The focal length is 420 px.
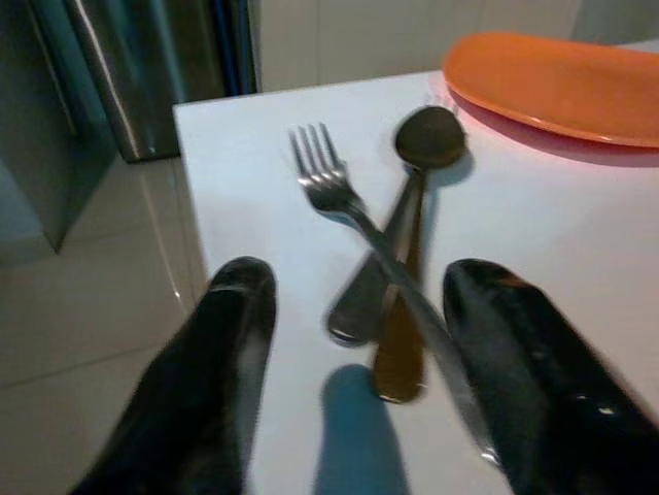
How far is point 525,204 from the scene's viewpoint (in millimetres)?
210

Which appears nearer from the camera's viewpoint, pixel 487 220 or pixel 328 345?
pixel 328 345

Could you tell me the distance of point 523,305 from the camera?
0.246ft

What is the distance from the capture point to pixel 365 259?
17.6 cm

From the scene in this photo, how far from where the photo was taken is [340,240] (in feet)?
0.62

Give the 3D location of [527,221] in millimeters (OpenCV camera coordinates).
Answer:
(95, -11, 199)

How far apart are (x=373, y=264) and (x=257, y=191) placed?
82mm

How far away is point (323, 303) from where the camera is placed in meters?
0.16

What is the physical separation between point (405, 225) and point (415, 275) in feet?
0.11

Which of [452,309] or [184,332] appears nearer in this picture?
[184,332]

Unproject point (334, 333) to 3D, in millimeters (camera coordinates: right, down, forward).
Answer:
(2, 32, 148)

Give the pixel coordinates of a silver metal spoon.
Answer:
(428,137)

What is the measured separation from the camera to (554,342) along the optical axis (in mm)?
66

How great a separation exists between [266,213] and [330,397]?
0.10 meters

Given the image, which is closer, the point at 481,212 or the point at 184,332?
the point at 184,332

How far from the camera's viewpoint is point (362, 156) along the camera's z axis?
24.7cm

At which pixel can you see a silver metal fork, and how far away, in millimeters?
(326,187), 215 millimeters

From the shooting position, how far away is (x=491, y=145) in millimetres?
257

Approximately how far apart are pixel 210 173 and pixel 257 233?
64 millimetres
